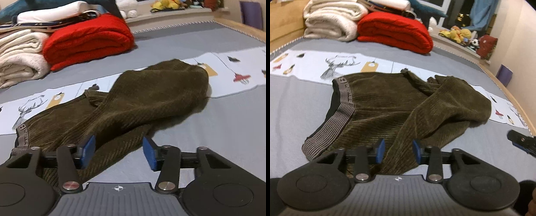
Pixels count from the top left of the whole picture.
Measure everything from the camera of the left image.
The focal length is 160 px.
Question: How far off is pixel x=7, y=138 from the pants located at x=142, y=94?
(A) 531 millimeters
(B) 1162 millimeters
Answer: (A) 531 millimeters

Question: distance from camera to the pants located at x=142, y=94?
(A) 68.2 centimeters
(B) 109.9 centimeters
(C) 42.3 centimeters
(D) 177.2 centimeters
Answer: (C) 42.3 centimeters

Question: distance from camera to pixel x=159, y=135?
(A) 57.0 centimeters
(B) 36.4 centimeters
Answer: (B) 36.4 centimeters

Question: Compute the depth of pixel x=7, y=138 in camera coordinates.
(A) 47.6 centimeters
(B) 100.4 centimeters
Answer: (A) 47.6 centimeters

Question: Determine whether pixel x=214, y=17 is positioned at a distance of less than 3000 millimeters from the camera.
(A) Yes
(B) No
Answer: (A) Yes

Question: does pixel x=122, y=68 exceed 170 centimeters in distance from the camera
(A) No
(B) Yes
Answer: (A) No

